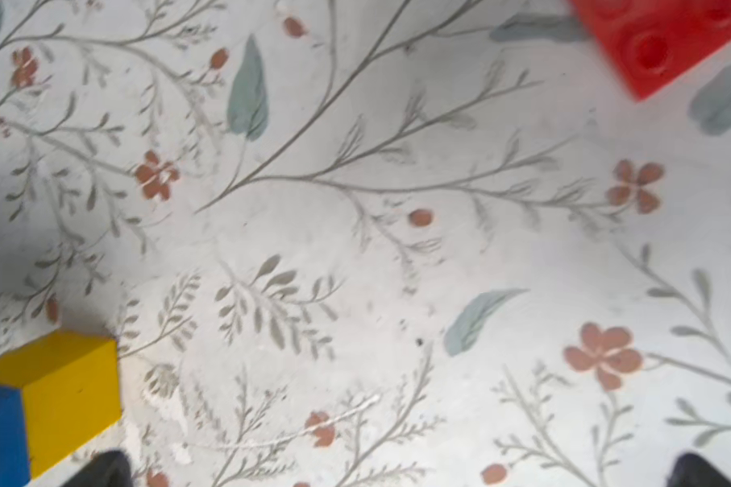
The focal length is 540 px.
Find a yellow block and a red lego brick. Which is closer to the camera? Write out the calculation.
Yellow block: pixel (60, 372), depth ≈ 19.9 cm
Red lego brick: pixel (666, 3), depth ≈ 12.6 cm
Depths: 12.6 < 19.9
Closer to the camera: red lego brick
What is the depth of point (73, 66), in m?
0.21
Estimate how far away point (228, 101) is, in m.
0.19
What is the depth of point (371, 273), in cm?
17.8
